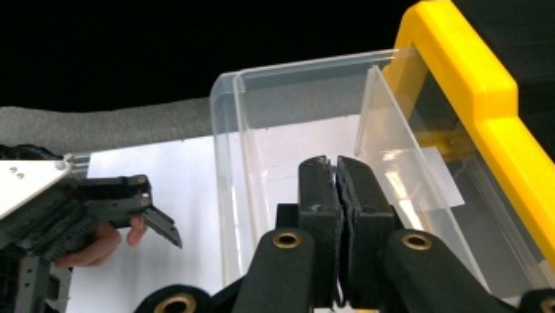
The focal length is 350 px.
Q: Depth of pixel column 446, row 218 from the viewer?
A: ~0.119 m.
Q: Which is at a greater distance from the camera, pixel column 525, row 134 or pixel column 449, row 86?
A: Pixel column 449, row 86.
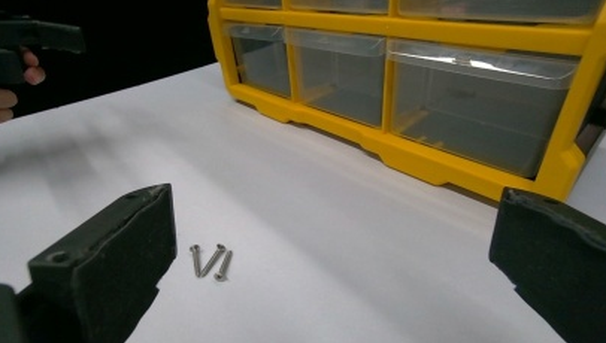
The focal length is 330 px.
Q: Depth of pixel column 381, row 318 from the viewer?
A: ~0.171 m.
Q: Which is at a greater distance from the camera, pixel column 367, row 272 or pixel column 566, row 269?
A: Pixel column 367, row 272.
